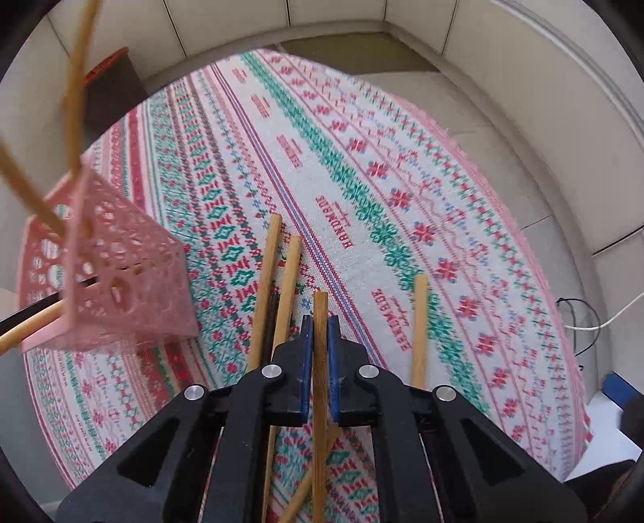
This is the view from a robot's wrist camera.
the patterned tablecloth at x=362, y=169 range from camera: 17 centimetres.
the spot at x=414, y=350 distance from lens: 13 centimetres.
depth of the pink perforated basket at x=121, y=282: 8 centimetres.
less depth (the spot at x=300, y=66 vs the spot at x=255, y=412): The spot at x=255, y=412.
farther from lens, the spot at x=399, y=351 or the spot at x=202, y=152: The spot at x=202, y=152.
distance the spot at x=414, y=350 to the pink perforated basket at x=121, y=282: 15 centimetres.
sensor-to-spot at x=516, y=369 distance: 12 centimetres.
